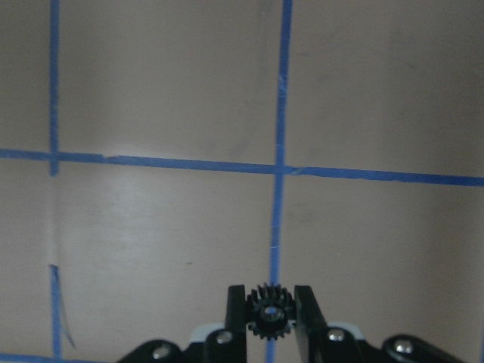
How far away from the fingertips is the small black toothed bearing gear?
2 cm
